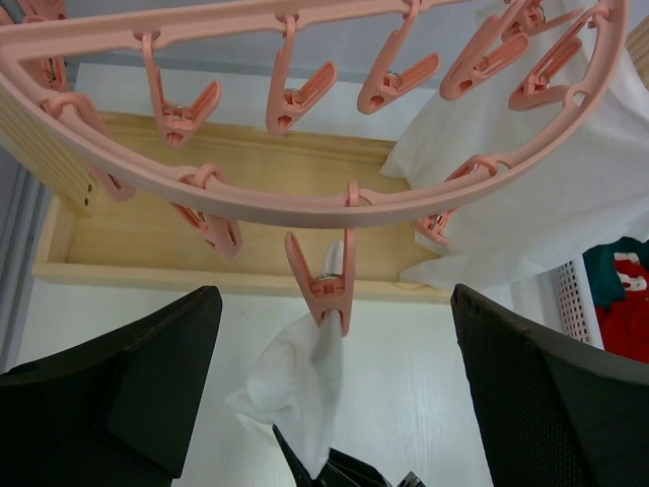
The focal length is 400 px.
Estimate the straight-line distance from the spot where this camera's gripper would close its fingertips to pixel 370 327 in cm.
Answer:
42.0

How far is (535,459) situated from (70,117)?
0.18 metres

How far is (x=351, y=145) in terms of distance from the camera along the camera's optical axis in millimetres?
595

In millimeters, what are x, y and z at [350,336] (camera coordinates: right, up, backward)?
(28, -127, -546)

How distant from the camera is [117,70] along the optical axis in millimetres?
632

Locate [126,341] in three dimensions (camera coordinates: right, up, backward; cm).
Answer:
(-4.8, -2.3, -9.2)

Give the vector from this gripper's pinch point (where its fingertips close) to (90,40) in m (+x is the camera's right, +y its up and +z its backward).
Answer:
(-0.093, 0.097, -0.001)

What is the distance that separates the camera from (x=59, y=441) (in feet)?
0.22

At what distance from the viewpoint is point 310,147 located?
1.974 ft

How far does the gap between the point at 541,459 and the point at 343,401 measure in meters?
0.46

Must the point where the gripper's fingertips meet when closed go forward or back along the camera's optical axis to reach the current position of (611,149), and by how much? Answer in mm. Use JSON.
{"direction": "forward", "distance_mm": 143}

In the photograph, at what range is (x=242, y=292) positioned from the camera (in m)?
0.53

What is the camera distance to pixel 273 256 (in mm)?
562

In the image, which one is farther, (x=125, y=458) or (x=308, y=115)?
(x=308, y=115)

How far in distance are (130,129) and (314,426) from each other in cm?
50.4

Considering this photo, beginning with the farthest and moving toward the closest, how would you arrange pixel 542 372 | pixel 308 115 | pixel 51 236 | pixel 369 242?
pixel 308 115 > pixel 369 242 > pixel 51 236 > pixel 542 372

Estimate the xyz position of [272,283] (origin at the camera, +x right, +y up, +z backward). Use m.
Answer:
(-0.073, -0.050, -0.501)

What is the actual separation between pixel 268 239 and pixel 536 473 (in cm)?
50.4

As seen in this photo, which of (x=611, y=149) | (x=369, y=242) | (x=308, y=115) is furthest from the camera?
(x=308, y=115)

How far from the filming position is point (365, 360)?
1.764 feet

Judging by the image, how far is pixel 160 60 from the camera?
2.142ft

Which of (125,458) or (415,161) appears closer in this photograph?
(125,458)

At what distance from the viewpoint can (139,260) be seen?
53.2 centimetres

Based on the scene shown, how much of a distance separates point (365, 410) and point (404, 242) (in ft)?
0.80

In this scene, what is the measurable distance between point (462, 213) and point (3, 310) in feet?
2.00

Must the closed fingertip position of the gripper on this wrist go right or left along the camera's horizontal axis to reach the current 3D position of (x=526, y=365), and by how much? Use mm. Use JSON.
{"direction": "right", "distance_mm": 44}

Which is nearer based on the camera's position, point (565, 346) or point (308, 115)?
point (565, 346)
